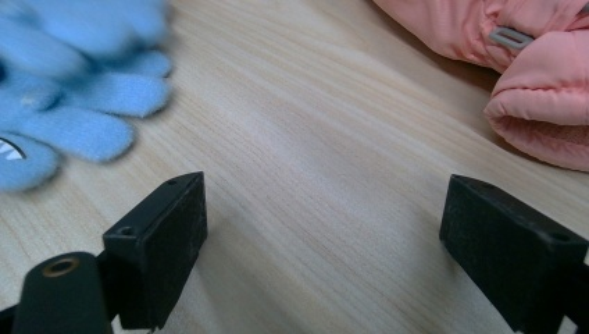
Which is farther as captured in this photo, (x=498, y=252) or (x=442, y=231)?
(x=442, y=231)

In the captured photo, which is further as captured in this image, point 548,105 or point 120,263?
point 548,105

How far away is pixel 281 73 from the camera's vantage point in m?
0.14

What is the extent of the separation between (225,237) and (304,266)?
0.094 feet

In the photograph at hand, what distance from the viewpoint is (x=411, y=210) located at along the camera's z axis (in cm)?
10.8

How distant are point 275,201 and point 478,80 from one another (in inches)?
4.32

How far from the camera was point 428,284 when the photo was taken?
3.76 inches

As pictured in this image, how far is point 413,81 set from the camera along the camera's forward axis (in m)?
0.14

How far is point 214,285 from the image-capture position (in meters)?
0.10

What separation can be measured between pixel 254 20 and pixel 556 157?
0.15m

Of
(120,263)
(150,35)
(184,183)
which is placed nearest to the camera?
(120,263)

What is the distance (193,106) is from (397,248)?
9.9 cm

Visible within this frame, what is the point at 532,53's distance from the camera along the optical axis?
94 millimetres

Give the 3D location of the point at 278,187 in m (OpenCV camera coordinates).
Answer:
(-0.006, 0.008, 0.112)

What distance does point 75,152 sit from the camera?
0.375ft

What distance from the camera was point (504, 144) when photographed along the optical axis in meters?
0.12

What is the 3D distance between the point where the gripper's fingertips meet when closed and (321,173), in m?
0.005

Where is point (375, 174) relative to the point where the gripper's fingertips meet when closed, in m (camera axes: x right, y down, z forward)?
(0.022, -0.004, 0.003)

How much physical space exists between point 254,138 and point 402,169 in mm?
59

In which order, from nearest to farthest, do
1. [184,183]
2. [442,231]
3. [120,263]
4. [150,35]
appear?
[120,263] < [184,183] < [442,231] < [150,35]

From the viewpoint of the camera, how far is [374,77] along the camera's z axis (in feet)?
0.46

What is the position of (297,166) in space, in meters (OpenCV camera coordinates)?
(0.002, 0.000, 0.117)

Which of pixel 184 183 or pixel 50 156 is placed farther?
pixel 50 156

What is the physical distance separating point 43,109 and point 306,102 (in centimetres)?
10.5

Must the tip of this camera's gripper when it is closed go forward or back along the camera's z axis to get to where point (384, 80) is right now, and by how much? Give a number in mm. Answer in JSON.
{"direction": "forward", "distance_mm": 26}

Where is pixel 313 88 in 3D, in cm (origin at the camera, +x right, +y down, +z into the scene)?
(0.9, -3.5, 13.6)

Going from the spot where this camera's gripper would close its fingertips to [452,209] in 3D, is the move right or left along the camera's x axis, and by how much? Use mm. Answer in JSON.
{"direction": "right", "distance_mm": 34}
